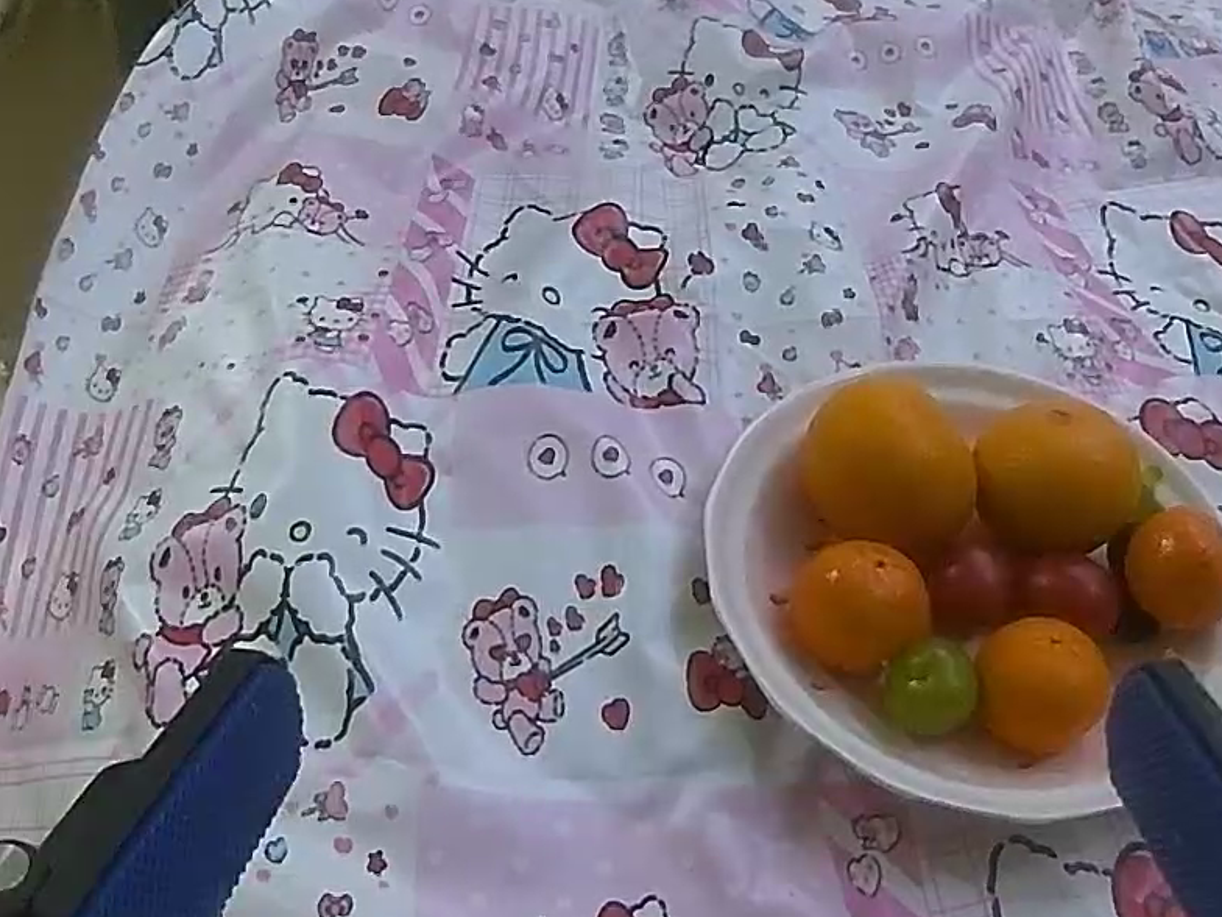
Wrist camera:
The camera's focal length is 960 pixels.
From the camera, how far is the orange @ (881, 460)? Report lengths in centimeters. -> 31.1 cm.
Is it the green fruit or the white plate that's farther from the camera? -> The white plate.
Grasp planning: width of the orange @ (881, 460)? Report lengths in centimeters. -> 5.5 cm.
